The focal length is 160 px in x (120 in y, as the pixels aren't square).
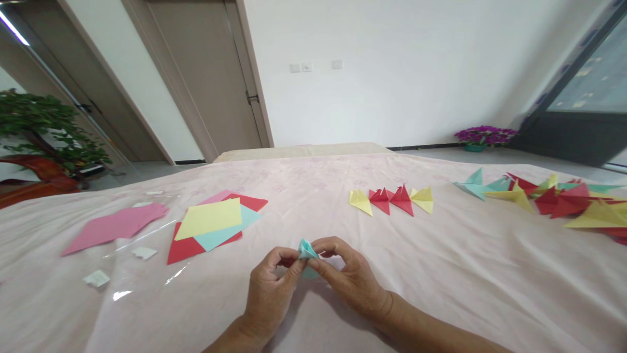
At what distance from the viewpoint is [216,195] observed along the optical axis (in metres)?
0.549

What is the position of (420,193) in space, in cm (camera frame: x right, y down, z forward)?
(31.1, 6.6, 50.0)

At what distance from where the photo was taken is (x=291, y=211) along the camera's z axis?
0.463m

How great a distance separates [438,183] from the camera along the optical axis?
59.7 centimetres

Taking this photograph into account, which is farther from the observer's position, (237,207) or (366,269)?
(237,207)

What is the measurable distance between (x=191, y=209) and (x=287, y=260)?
1.279ft

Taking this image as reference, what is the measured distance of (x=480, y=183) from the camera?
53.2 cm

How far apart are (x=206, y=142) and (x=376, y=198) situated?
2.080m

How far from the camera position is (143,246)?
356mm

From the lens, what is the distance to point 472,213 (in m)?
0.439

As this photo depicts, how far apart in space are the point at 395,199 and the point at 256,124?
6.413 ft

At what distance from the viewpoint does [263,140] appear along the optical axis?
2.045 meters

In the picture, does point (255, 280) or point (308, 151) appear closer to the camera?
point (255, 280)

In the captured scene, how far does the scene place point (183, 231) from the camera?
39.6 centimetres

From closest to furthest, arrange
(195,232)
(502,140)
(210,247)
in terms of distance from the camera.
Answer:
(210,247) < (195,232) < (502,140)

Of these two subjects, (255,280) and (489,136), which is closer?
(255,280)

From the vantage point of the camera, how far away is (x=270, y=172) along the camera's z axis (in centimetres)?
70.3

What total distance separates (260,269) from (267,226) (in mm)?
187

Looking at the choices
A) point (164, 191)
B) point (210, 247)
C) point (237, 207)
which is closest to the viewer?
point (210, 247)

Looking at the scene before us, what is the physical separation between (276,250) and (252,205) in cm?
27.7

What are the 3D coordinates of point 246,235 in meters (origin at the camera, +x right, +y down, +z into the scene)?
(-0.162, 0.188, 0.388)

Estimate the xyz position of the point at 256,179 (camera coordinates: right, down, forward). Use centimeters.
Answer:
(-23.5, 1.3, 65.1)

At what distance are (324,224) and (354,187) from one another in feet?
0.726
